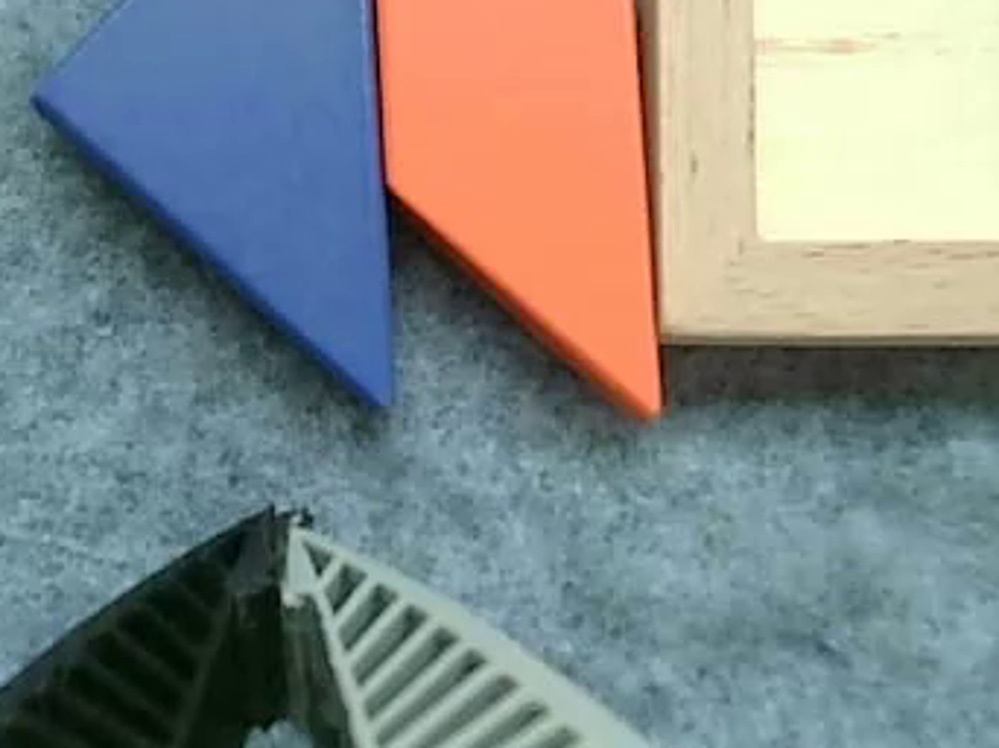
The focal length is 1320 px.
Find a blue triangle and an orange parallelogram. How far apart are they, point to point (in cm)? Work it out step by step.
Blue triangle: pixel (223, 89), depth ≈ 12.7 cm
Orange parallelogram: pixel (515, 153), depth ≈ 12.7 cm
Gap in the image plane ≈ 2.9 cm
Depth gap = 12.7 - 12.7 = 0.0 cm
Total distance = sqrt(gap in the image plane^2 + depth gap^2) = sqrt(2.9^2 + 0.0^2) = 2.9 cm
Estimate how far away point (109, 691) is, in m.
0.102
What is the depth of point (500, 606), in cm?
13.1
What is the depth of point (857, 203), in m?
0.131
